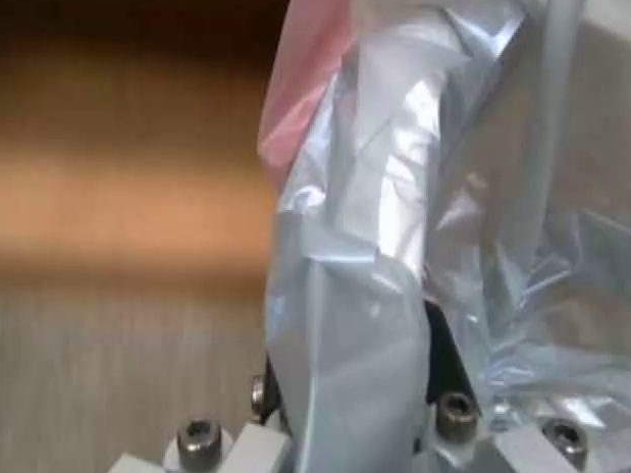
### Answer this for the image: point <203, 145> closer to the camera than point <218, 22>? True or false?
true

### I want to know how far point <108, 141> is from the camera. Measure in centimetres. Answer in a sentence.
From where the picture was taken, point <108, 141> is about 49 cm away.

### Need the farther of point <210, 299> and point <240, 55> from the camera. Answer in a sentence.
Of the two, point <210, 299> and point <240, 55>, the farther is point <240, 55>.

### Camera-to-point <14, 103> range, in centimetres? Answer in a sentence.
The camera depth at point <14, 103> is 49 cm.

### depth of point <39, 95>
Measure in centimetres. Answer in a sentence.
Point <39, 95> is at a depth of 50 cm.

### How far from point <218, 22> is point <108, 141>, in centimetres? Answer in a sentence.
The straight-line distance between point <108, 141> and point <218, 22> is 20 cm.

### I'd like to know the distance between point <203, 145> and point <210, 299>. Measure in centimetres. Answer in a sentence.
As the crow flies, point <203, 145> to point <210, 299> is 12 cm.

